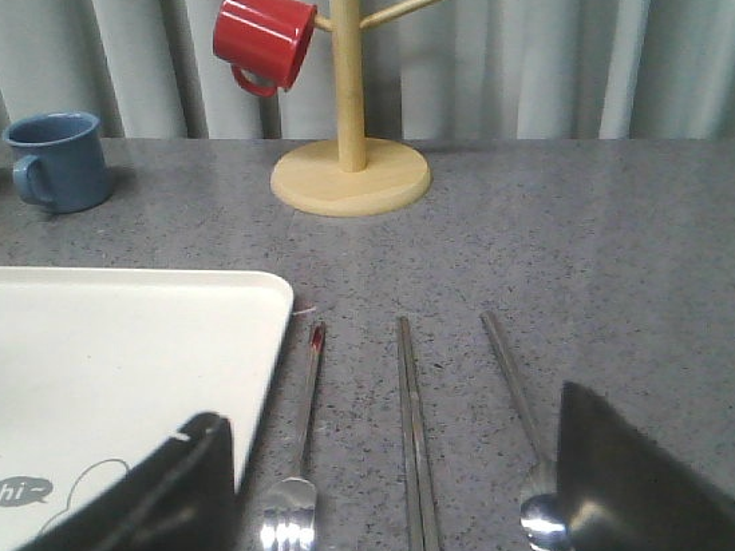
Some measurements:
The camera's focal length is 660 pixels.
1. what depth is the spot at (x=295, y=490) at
322 mm
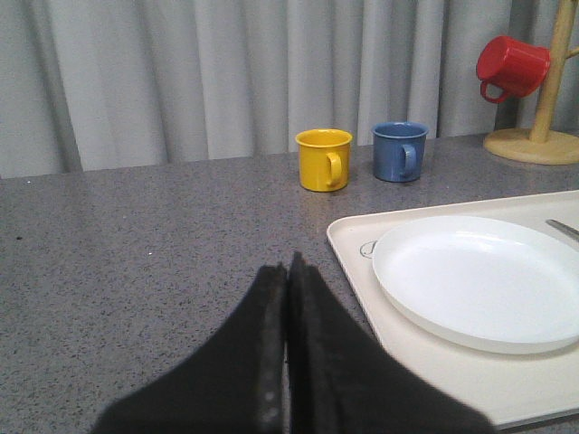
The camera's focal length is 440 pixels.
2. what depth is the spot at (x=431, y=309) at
362 mm
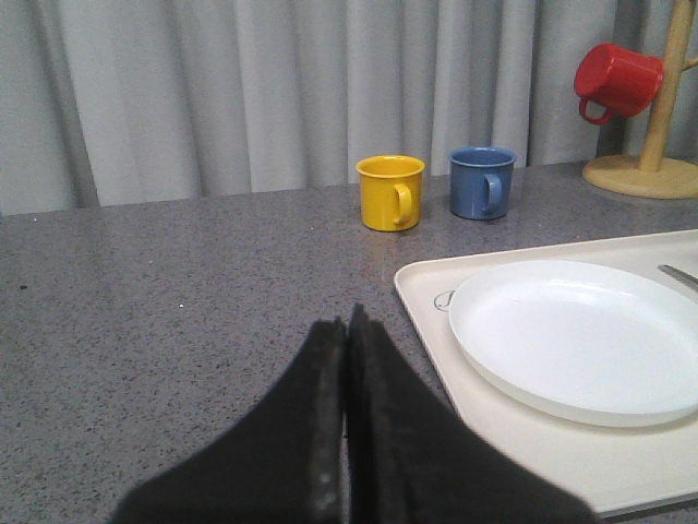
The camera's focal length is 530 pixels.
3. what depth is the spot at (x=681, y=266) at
490 mm
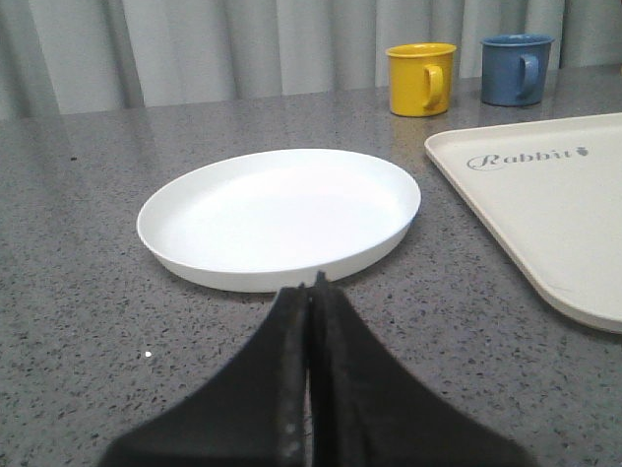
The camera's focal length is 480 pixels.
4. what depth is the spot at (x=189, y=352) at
223 mm
